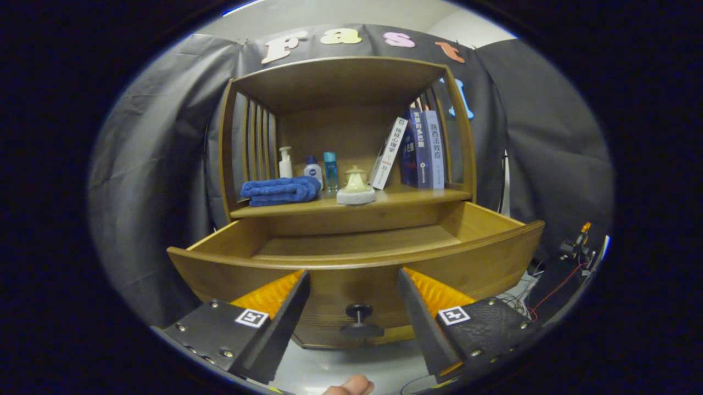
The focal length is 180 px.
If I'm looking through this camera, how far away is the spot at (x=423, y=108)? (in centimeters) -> About 49.1 centimeters.
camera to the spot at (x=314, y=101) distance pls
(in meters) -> I'd say 0.536 meters.
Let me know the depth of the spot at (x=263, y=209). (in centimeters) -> It's roughly 35.5 centimeters from the lens.
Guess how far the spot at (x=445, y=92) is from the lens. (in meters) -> The camera is 0.659 meters from the spot at (x=445, y=92).
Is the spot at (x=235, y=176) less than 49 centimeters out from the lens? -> No.
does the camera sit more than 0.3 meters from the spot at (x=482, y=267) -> No.
